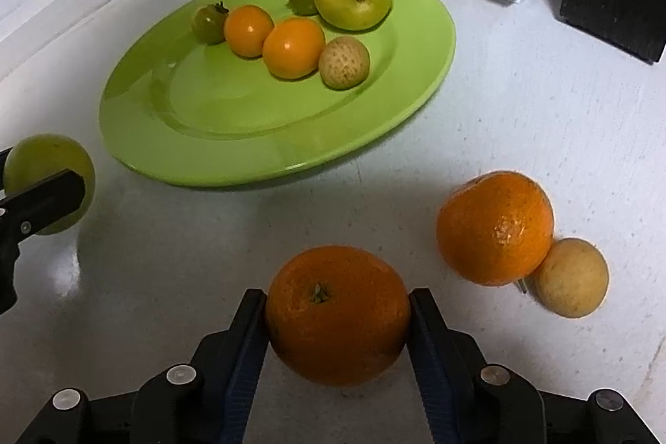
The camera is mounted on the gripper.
1. In the camera image, which way should you not move to go from the apple toward the orange at (338, 313), left or right?
A) right
B) left
B
2. If this photo is mirrored horizontally, which side of the orange at (338, 313) will the small tan fruit at (572, 277) be on, left or right?
A) right
B) left
B
3. If this photo were flipped left-to-right, would the small tan fruit at (572, 277) be to the left or right of the apple?
A) left
B) right
A
